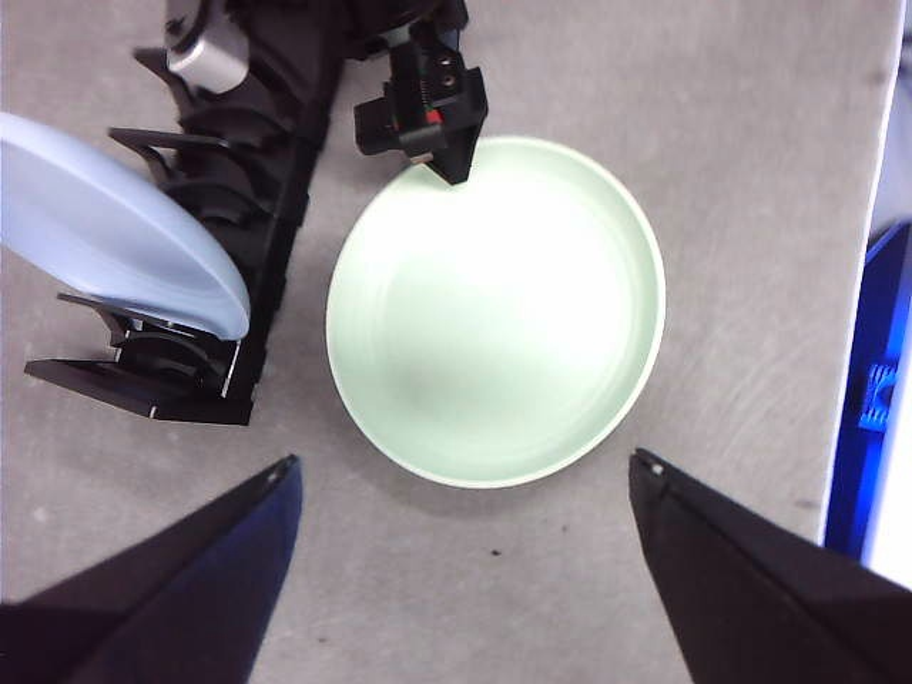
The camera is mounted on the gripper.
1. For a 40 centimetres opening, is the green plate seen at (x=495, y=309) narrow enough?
Yes.
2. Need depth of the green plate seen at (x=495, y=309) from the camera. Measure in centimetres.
38.4 centimetres.
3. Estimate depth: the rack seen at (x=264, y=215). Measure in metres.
0.437 metres.
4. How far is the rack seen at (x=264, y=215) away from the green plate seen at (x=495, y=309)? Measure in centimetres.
17.5 centimetres.
